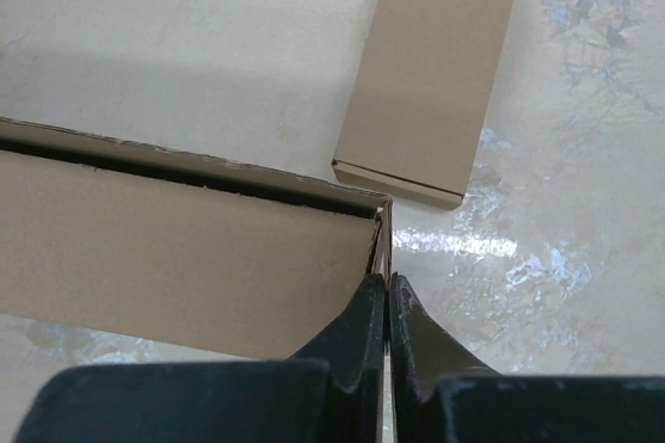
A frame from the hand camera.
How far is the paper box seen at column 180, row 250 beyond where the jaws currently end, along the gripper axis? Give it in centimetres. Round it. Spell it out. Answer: Two centimetres
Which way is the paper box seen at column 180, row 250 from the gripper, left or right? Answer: Left
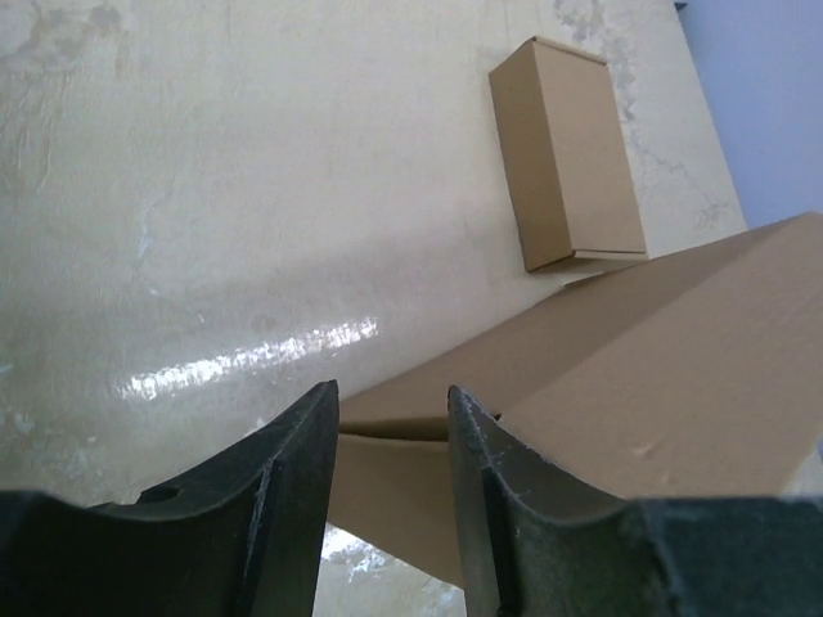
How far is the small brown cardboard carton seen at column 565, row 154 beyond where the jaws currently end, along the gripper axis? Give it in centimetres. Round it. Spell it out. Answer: Twenty-six centimetres
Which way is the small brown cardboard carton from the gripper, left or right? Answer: Right
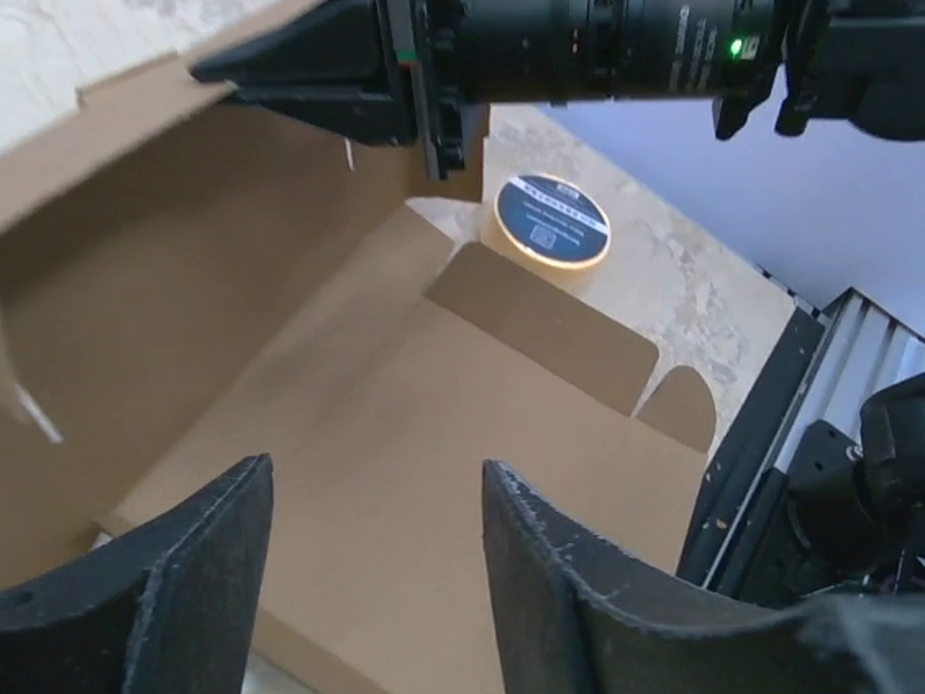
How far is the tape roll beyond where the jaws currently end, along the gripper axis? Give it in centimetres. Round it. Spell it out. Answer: Thirty-four centimetres
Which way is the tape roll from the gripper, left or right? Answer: Right
